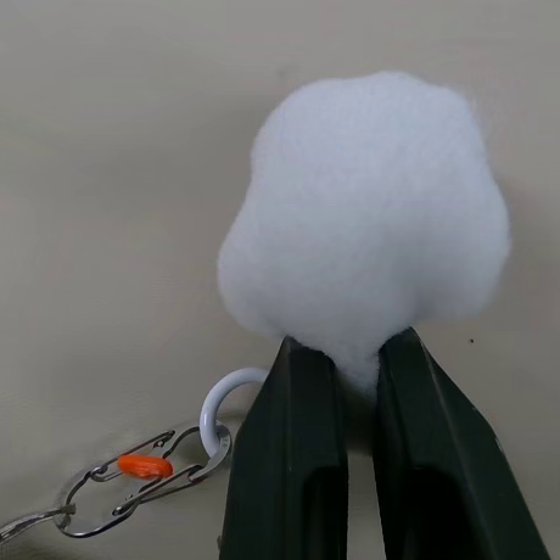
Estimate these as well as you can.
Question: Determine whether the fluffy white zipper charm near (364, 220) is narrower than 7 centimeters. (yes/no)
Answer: Yes.

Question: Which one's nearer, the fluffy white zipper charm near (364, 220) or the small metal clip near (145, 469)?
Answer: fluffy white zipper charm

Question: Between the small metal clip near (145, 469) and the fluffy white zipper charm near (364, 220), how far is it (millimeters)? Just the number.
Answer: 66

